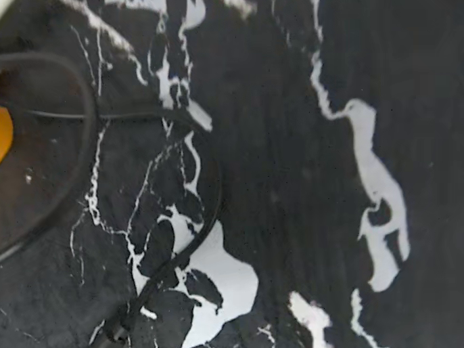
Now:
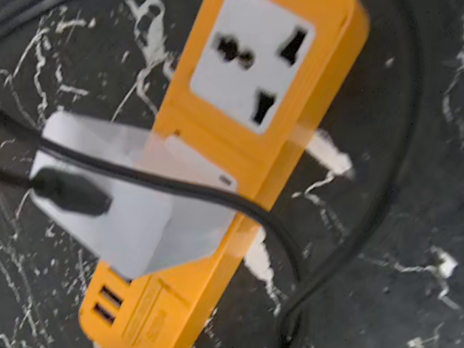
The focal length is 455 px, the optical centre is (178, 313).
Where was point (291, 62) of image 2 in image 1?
out of view
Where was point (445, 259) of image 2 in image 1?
out of view
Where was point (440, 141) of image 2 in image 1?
[64, 272]
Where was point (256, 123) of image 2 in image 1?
out of view
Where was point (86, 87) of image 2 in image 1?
out of view
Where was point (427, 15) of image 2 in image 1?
[64, 147]
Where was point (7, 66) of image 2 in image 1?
out of view
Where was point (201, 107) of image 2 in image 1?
out of view
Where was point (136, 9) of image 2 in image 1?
out of view
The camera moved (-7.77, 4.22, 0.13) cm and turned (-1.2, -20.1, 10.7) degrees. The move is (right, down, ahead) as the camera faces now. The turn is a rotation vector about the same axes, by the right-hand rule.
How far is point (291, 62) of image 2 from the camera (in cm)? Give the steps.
In image 1: out of view, so can't triangulate
Depth ≈ 14.9 cm
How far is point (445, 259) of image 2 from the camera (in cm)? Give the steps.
In image 1: out of view, so can't triangulate
Depth ≈ 16.7 cm
